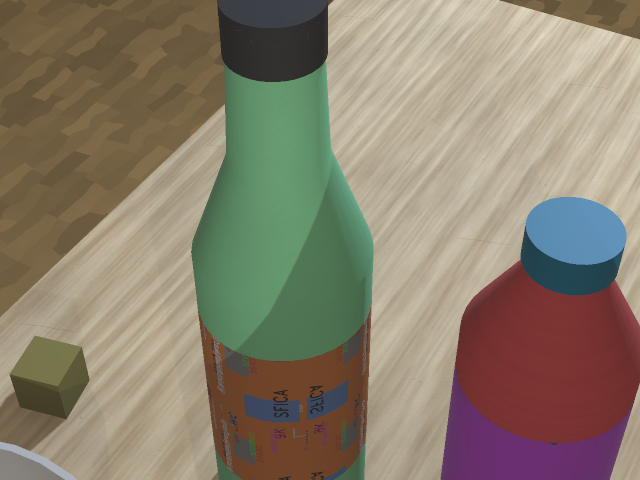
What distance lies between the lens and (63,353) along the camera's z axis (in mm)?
473

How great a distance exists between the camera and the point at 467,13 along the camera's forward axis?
71.4 cm

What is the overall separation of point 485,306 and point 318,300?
5.7 cm

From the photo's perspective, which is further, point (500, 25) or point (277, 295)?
point (500, 25)

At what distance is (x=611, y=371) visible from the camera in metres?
0.338

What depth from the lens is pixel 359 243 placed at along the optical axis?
34.3 centimetres

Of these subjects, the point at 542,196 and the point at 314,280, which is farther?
the point at 542,196

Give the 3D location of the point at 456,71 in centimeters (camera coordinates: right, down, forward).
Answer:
(8.4, -10.4, 66.7)

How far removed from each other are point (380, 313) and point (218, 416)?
0.486 feet

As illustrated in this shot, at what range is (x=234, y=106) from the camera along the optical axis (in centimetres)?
30.5

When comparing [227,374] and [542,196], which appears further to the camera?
[542,196]

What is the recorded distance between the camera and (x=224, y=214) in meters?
0.329

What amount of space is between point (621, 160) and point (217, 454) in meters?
0.307

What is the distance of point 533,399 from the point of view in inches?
13.32

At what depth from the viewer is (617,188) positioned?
0.586 meters

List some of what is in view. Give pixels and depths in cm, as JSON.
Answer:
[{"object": "bottle", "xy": [283, 260], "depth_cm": 32.7}]

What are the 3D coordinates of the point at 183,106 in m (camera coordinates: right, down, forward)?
(-0.234, -0.229, 1.853)

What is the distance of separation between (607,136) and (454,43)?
12.4cm
